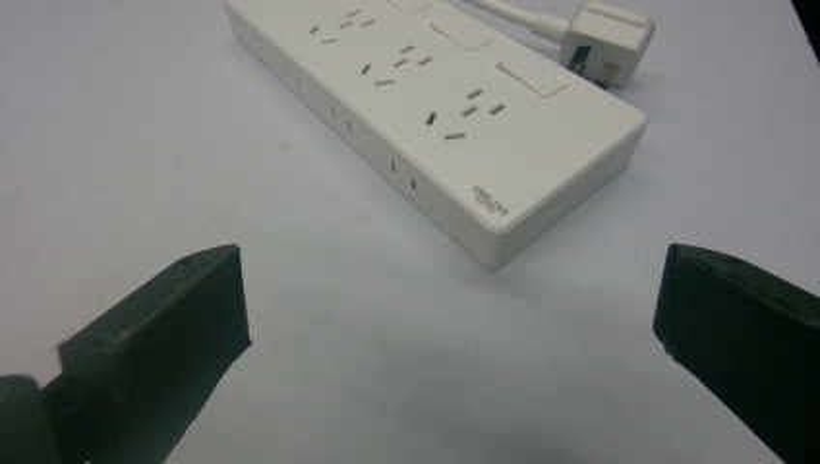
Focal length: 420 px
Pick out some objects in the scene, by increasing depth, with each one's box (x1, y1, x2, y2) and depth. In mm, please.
- white power strip: [224, 0, 646, 271]; 158 mm
- white power plug: [466, 0, 656, 89]; 185 mm

